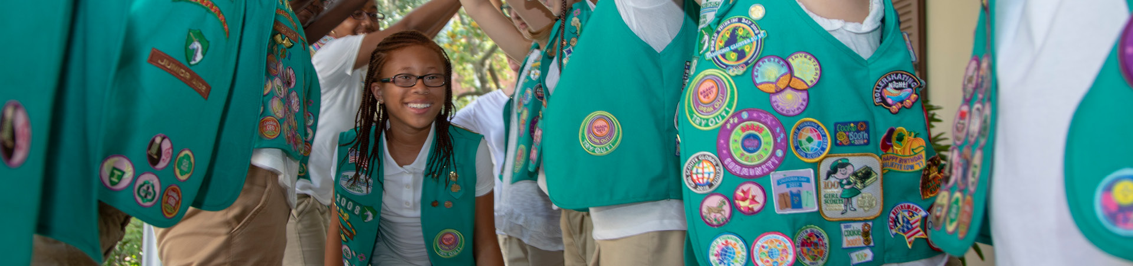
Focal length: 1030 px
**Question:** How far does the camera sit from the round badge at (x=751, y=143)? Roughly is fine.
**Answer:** It's roughly 1025 mm from the lens.

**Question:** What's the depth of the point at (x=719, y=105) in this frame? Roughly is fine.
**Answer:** 1054 mm.

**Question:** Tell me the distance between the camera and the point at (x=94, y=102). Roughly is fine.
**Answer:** The depth is 866 mm.

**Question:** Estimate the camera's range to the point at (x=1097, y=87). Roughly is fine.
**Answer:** About 714 mm from the camera.

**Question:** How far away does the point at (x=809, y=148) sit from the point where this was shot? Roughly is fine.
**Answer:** Estimated at 1010 mm.

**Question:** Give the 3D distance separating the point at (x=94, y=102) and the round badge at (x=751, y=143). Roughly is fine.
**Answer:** Looks like 603 mm.

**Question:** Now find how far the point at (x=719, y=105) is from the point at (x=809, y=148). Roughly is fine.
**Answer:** Best guess: 102 mm.

